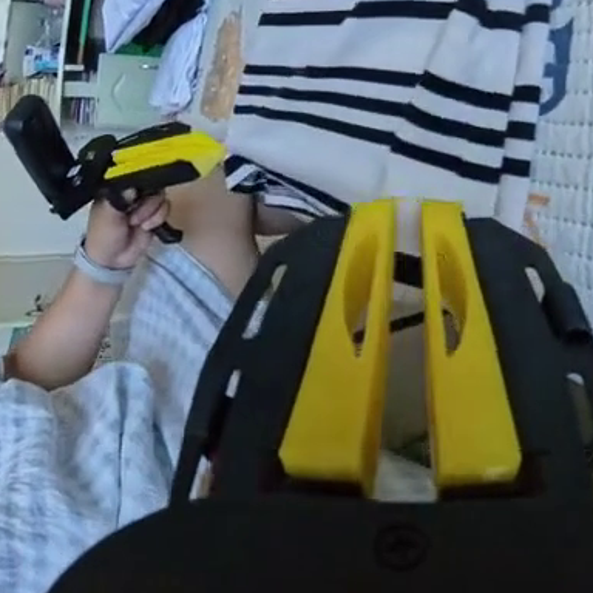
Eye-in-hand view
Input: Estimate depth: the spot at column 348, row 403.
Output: about 7.3 centimetres
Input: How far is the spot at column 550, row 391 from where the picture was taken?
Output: about 6.5 centimetres
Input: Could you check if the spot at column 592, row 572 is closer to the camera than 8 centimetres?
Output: yes
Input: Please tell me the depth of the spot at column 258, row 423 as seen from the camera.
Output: about 7.3 centimetres
